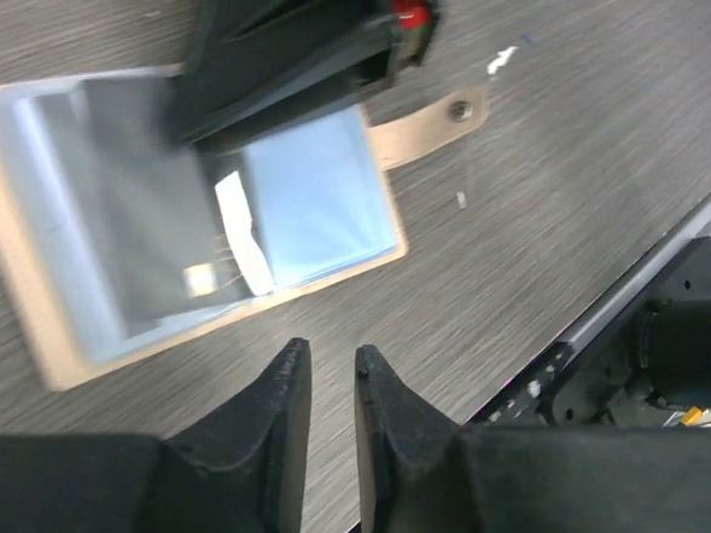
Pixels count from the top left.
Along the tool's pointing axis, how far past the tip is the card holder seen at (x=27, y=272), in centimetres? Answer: approx. 3.1 cm
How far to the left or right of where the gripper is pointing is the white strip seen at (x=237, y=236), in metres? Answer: 0.037 m to the left
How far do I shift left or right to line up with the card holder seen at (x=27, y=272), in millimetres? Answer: 99 mm to the left
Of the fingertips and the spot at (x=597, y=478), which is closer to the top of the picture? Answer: the fingertips
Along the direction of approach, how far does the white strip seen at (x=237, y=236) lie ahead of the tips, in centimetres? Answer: approx. 6.3 cm
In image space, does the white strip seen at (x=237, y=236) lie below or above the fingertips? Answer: above
